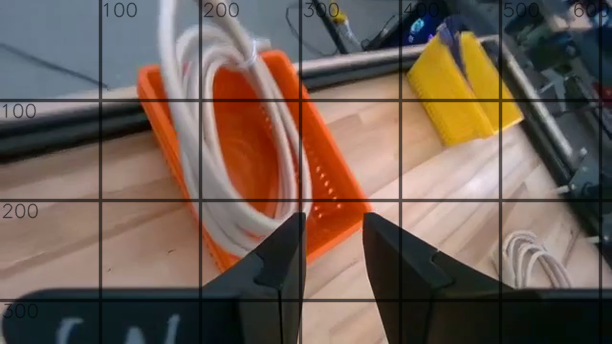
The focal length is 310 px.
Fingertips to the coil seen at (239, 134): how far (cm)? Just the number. 18.3
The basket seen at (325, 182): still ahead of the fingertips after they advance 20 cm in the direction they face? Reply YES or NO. NO
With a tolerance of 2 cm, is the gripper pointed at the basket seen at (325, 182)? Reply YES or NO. NO
